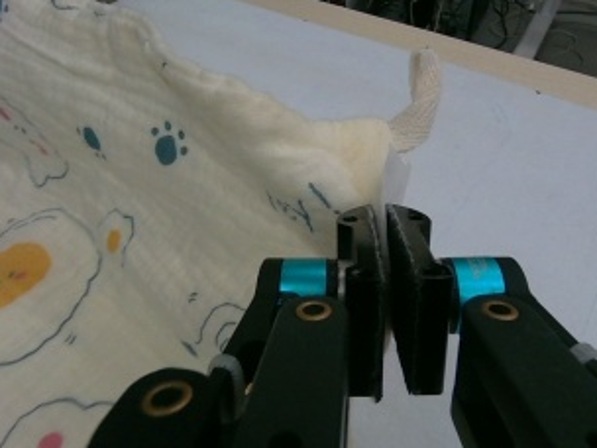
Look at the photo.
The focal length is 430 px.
Prompt: Say the depth of the spot at pixel <491, 240>. I need it in centimeters. No need to be exact. Digits only.
Response: 20

Prompt: Relative to the camera, is the spot at pixel <107, 352> farther off than the spot at pixel <448, 158>?
Response: no

Prompt: depth from camera for the spot at pixel <122, 356>
I need it in centimeters. No need to be exact. Digits only.
Response: 18

Prompt: Estimate the true distance between the spot at pixel <122, 356> and the spot at pixel <448, 158>. I need it in centimeters. No need to be exact. Digits only.
Response: 19

